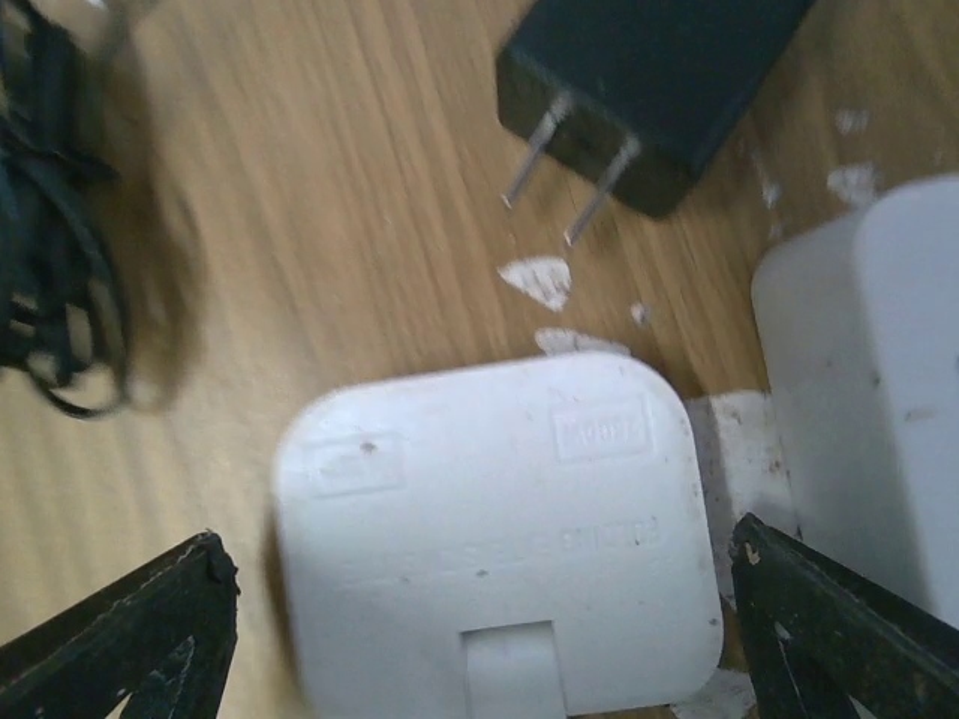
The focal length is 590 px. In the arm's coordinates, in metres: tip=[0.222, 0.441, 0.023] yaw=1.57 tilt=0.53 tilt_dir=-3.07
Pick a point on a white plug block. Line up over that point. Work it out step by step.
White plug block: at (495, 538)
Going straight down, the gripper lands at: (484, 563)
Offset right in the picture ≈ 0.002 m
Offset up in the picture ≈ 0.006 m
Picture right, in the arm's axes = (cos(yaw), sin(yaw)) = (cos(1.57), sin(1.57)) = (0.001, 1.000)
Picture up, in the arm's axes = (-sin(yaw), cos(yaw)) = (-1.000, 0.001)
Move = offset right · picture right + offset up · picture up = 0.002 · (0.001, 1.000) + 0.006 · (-1.000, 0.001) = (-0.006, 0.002) m
Goal = tip + move = (0.222, 0.441) + (-0.006, 0.002) = (0.216, 0.443) m
Length of the move = √((-0.006)² + 0.002²) = 0.006 m
Lined up to begin with (within 0.02 m)? 0.006 < 0.02, so yes
